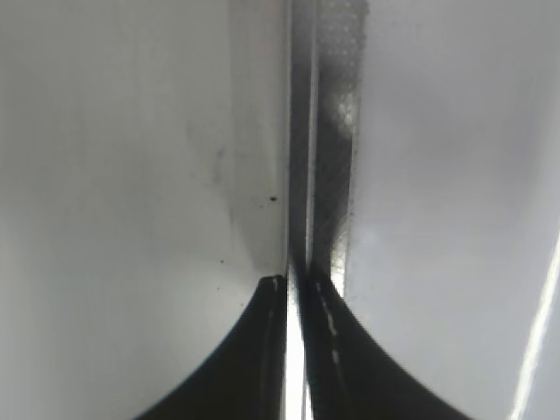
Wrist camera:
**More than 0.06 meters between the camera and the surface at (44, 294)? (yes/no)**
Yes.

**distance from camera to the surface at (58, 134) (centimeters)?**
11.6

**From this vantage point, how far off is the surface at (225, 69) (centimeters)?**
11.1

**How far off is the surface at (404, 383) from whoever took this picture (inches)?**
2.8

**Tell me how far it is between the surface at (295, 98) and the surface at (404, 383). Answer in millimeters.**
72

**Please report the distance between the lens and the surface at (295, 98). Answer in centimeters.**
11.3

